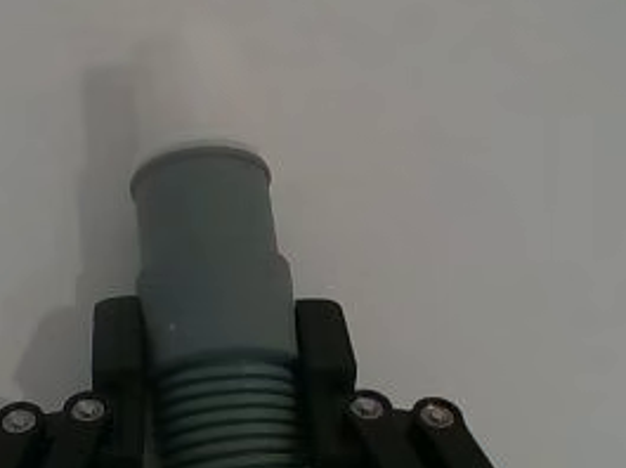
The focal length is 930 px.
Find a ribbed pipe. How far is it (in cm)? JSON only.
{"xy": [227, 417], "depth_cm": 14.4}
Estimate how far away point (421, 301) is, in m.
0.160
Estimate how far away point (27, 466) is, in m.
0.138
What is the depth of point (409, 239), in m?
0.164
